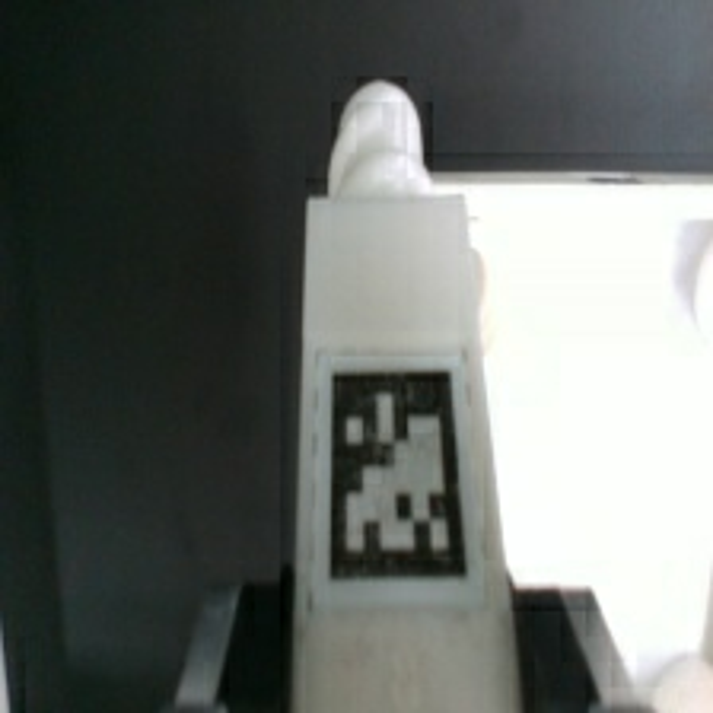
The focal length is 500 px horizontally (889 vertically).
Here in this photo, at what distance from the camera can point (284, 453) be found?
0.226 m

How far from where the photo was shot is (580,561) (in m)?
0.228

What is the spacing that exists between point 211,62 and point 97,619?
0.156 m

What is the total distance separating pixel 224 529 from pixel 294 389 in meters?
0.050

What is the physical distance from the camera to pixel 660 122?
0.203m

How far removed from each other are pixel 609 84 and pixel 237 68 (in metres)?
0.149

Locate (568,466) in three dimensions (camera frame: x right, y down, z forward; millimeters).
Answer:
(91, 29, 223)

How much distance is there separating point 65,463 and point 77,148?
80 mm

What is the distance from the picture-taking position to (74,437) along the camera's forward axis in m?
0.227

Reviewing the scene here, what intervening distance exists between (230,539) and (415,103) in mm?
136

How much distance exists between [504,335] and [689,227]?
78 mm

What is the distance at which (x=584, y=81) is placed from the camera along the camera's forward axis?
202 millimetres

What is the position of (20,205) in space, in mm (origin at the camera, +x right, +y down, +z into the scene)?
(-144, -35, 212)

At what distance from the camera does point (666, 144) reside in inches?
8.04

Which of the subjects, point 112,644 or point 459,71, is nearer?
point 459,71

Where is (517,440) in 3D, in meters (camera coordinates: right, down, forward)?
(0.068, 0.022, 0.221)

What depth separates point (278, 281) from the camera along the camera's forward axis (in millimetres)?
215

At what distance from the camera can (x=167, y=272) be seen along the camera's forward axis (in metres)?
0.215

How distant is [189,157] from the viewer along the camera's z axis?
208 mm
